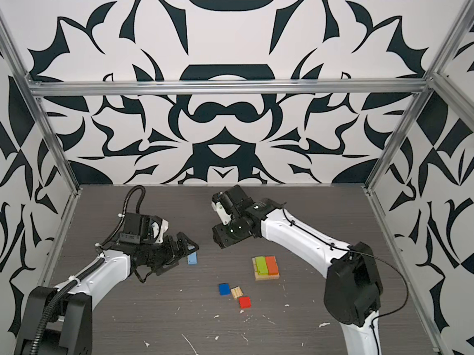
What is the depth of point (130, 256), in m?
0.655
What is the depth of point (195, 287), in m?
0.966
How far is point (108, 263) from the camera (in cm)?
60.2
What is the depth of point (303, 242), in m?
0.599
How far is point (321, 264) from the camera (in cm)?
56.6
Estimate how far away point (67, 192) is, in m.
1.263
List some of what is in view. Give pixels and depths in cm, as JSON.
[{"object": "lime green wood block", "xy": [260, 261], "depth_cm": 99.2}, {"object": "dark blue wood cube", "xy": [224, 289], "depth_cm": 94.3}, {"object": "small natural wood cube", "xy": [237, 292], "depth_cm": 93.5}]
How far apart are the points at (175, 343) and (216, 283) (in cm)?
21.5
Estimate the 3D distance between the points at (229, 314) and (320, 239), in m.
0.427
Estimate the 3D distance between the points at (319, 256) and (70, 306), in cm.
42.4
